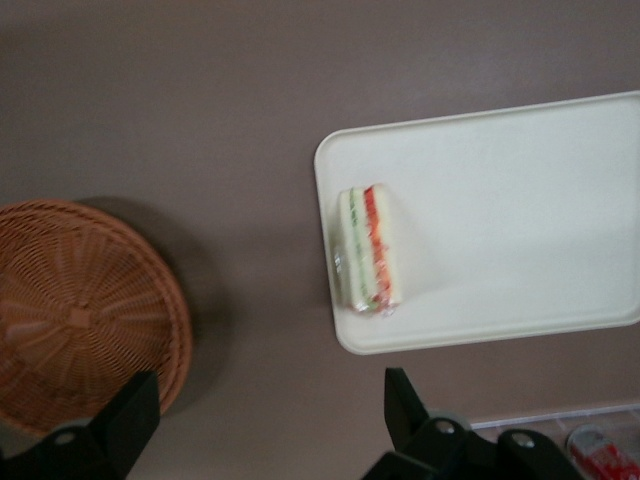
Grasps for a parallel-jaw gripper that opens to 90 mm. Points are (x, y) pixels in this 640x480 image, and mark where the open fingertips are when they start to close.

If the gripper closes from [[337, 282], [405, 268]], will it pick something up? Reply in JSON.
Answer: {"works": true}

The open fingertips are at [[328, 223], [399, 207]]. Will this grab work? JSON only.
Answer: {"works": true}

